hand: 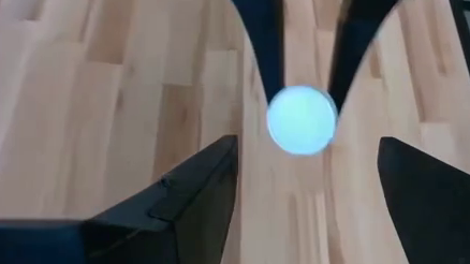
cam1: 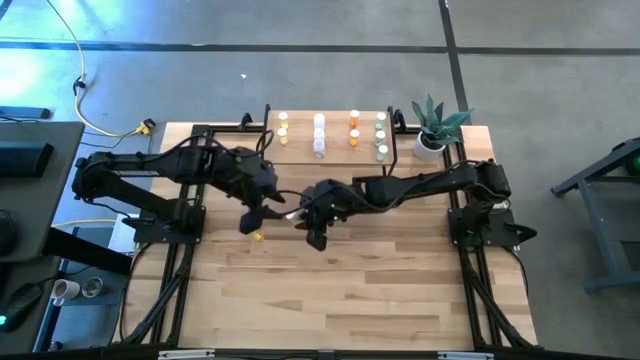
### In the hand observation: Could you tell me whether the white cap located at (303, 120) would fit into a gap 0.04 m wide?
yes

